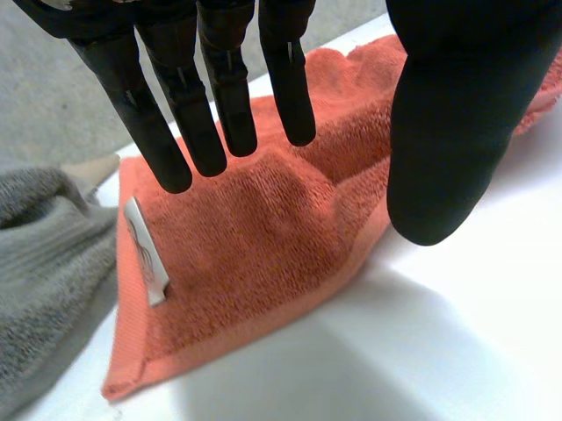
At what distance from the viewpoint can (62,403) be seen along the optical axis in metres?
0.152

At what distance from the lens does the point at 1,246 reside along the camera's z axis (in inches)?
7.16

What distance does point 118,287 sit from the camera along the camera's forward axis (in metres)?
0.203

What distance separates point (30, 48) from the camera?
52.3 centimetres

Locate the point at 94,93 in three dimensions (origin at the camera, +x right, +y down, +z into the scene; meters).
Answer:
(-0.319, -0.205, 0.581)

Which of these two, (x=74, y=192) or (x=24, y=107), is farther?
(x=24, y=107)

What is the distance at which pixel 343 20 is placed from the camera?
0.789m

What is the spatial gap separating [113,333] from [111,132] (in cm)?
53.4

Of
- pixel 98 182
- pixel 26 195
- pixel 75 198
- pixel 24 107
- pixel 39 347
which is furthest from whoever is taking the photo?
pixel 24 107

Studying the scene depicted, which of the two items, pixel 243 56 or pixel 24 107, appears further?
pixel 243 56

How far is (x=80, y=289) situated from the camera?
18.6cm

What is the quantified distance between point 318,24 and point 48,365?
79.7cm

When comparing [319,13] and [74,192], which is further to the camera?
[319,13]

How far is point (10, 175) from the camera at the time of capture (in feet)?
0.660

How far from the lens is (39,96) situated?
545 millimetres

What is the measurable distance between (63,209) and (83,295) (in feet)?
0.219

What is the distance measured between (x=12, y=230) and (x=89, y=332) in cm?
7.3

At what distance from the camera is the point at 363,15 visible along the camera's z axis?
2.662ft

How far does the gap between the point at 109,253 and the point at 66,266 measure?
2.4 centimetres

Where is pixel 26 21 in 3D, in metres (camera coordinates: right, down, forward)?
(-0.382, -0.288, 0.513)

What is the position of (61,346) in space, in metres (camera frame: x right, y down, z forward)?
(-0.109, 0.066, 0.170)

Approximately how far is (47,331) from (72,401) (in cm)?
3.7

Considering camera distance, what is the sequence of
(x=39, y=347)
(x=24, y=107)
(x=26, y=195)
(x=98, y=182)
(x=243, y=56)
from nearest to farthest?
(x=39, y=347)
(x=26, y=195)
(x=98, y=182)
(x=24, y=107)
(x=243, y=56)
